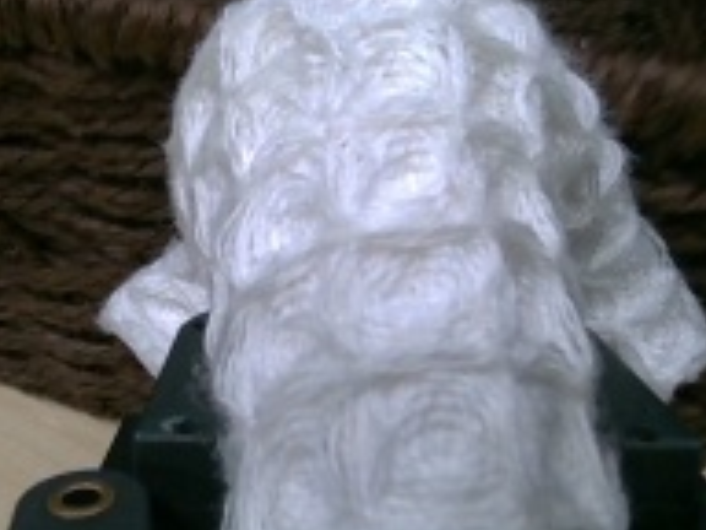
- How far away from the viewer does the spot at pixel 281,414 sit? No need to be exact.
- around 66 millimetres
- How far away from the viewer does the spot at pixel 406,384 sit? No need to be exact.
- around 63 millimetres
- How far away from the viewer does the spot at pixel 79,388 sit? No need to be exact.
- around 196 millimetres
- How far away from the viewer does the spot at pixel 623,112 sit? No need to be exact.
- around 87 millimetres
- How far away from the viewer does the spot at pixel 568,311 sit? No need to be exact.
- around 70 millimetres
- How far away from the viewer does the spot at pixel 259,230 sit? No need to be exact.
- around 73 millimetres
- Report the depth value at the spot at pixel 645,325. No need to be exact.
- around 91 millimetres
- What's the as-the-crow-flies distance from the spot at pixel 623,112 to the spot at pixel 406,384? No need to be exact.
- around 42 millimetres
